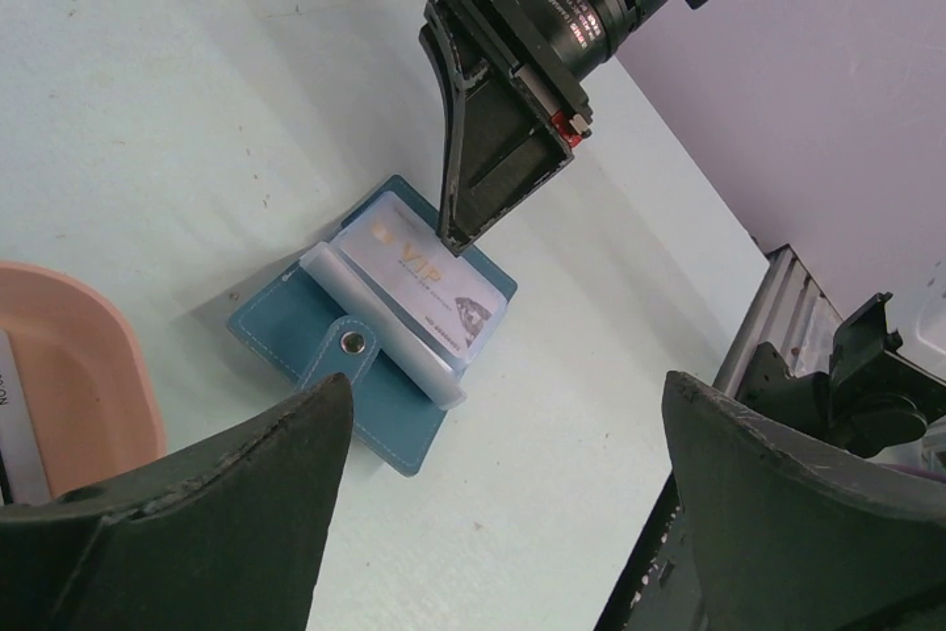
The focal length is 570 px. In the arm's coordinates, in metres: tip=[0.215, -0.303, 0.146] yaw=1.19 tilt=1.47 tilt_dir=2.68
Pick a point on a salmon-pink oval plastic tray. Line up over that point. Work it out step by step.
Salmon-pink oval plastic tray: pixel (78, 355)
Going straight down, the gripper lands at: (319, 497)
Gap right in the image ≈ -0.101 m
Gap up in the image ≈ 0.034 m
Image right, in the arm's axes = (cos(yaw), sin(yaw)) = (cos(1.19), sin(1.19)) = (0.372, 0.928)
Image up, in the arm's axes = (-sin(yaw), cos(yaw)) = (-0.928, 0.372)
Move = gap right × image right + gap up × image up = -0.101 × (0.372, 0.928) + 0.034 × (-0.928, 0.372) = (-0.069, -0.081) m
Target = tip + move = (0.215, -0.303) + (-0.069, -0.081) = (0.146, -0.384) m
Distance to move = √((-0.069)² + (-0.081)²) = 0.106 m
Lined up before moving (within 0.02 m)? 0.106 ≥ 0.02, so no
